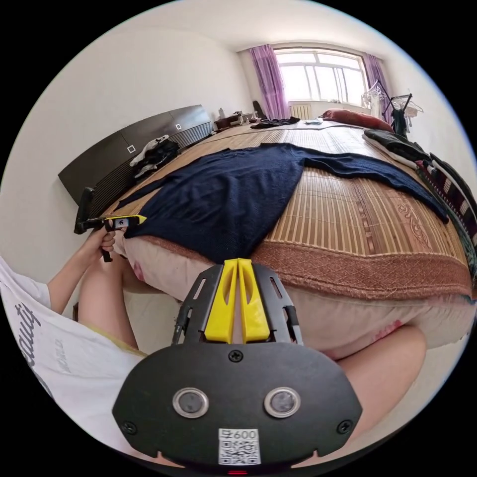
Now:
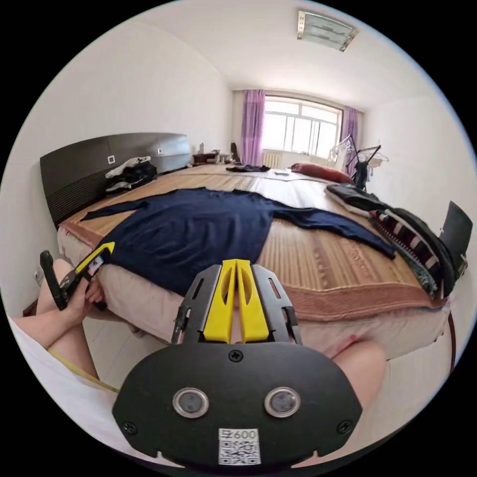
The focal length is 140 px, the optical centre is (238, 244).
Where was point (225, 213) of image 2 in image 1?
[250, 168]
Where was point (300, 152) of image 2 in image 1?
[330, 100]
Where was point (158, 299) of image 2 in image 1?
[181, 270]
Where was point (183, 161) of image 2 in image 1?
[206, 130]
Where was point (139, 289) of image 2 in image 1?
[165, 262]
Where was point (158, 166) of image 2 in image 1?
[180, 141]
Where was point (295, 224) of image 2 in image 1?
[332, 173]
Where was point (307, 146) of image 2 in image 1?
[336, 94]
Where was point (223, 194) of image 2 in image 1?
[249, 151]
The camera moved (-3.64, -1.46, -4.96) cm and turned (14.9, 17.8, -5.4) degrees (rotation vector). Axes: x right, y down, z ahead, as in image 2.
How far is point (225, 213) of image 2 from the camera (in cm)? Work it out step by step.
Match in image 1: (250, 168)
Lens distortion: too large to triangulate
Estimated depth ~ 54.5 cm
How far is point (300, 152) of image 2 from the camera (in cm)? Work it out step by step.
Match in image 1: (330, 100)
Lens distortion: too large to triangulate
Estimated depth ~ 395.4 cm
